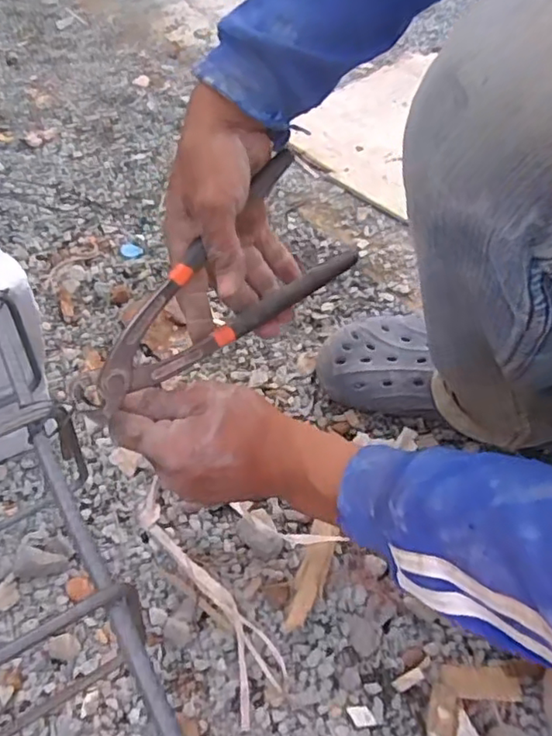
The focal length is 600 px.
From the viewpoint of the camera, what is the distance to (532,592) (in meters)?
0.286

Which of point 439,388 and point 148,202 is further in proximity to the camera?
point 148,202

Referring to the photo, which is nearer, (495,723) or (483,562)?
(483,562)

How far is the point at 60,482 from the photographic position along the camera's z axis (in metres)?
0.339

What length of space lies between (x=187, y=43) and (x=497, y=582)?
4.265 ft

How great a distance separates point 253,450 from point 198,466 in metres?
0.035

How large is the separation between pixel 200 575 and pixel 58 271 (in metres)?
0.444

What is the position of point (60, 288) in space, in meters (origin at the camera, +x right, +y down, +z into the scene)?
(-0.280, -0.106, 0.735)

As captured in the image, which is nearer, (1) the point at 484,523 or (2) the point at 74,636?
(1) the point at 484,523

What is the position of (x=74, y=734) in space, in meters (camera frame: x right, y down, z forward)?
(-0.148, 0.256, 0.447)

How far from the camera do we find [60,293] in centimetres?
73.0

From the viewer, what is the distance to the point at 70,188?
0.888m

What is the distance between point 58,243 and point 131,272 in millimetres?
131

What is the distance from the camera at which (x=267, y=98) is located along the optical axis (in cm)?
36.0

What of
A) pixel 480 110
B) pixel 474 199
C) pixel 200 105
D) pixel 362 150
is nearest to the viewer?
pixel 480 110

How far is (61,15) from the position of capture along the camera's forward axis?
1326mm

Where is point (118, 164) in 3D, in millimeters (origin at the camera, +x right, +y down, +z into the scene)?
(-266, -343, 940)

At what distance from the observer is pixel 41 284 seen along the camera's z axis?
0.737 m

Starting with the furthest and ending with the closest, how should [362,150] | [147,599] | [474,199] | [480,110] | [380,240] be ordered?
[362,150] → [380,240] → [147,599] → [474,199] → [480,110]

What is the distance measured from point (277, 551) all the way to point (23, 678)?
217 millimetres

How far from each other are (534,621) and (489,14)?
25.3 centimetres

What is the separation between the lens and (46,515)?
0.544m

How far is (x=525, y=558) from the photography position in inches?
11.48
